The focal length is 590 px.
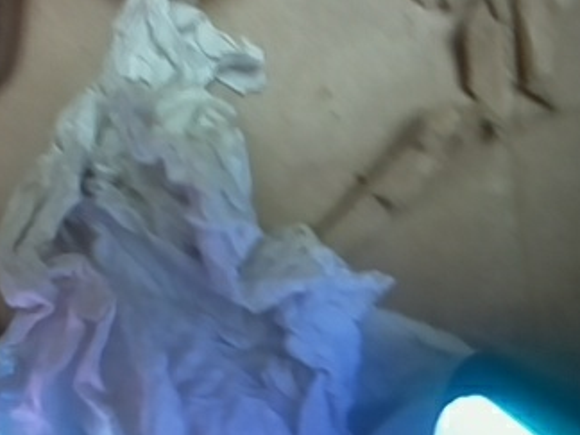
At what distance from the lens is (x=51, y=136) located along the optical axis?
84 mm

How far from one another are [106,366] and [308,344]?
29 mm

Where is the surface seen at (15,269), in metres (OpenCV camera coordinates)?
(-0.039, 0.008, 0.079)

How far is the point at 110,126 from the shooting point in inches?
3.14

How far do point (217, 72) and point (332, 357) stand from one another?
44 mm

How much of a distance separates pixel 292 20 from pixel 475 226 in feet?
0.135

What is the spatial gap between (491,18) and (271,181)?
0.039 metres

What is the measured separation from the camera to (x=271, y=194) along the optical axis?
90mm

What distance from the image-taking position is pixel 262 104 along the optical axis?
0.087m

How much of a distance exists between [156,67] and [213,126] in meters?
0.012

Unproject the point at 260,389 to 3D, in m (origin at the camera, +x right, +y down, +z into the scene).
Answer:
(-0.004, 0.025, 0.086)

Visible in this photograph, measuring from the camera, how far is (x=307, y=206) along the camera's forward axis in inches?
3.59

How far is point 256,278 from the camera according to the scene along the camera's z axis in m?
0.083

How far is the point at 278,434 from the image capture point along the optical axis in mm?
86

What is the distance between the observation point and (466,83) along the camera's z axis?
0.091 metres

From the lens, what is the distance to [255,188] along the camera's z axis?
0.089 m

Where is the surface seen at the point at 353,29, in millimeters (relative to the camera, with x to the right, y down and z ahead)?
(9, -27, 88)
